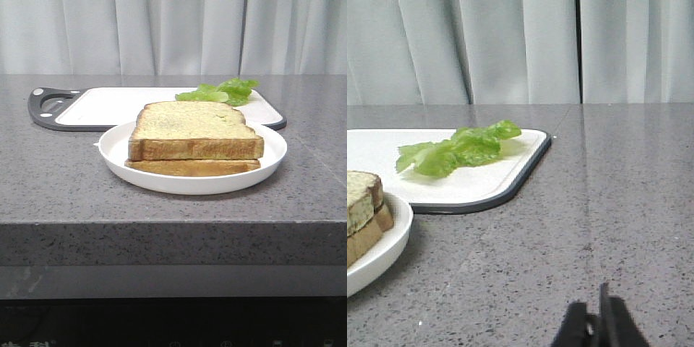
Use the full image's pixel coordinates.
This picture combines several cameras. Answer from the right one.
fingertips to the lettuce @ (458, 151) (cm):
40.7
